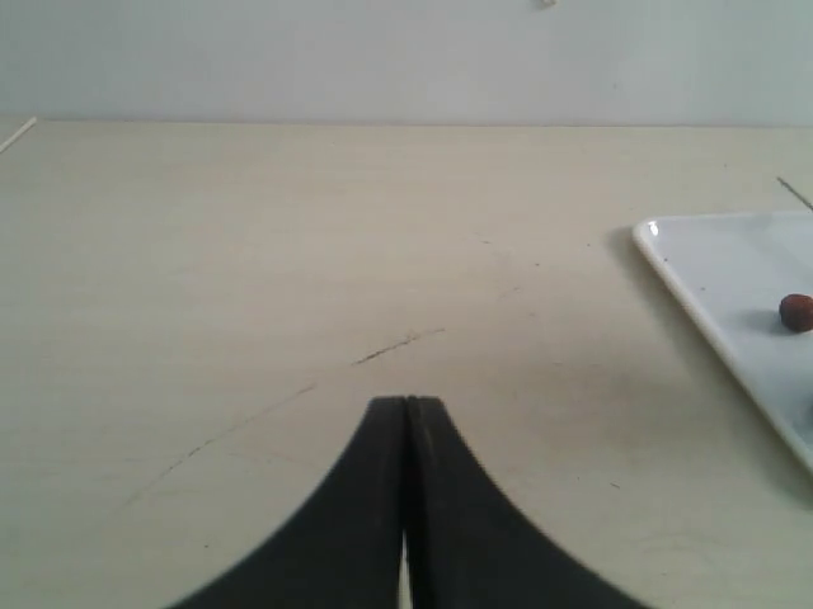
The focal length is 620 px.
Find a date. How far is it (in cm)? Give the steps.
Position in the image: (797, 314)
Endpoints: (795, 293), (795, 333)
Apparent size = 333 - 293 = 40 px
Actual size: about 2.5 cm
Depth = focal length * actual size / apparent size = 620 * 2.5 / 40 = 38.8 cm
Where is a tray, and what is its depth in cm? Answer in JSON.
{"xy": [712, 272], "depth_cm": 45.4}
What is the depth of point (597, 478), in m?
0.309
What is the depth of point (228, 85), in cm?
63.8
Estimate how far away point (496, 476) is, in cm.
30.9
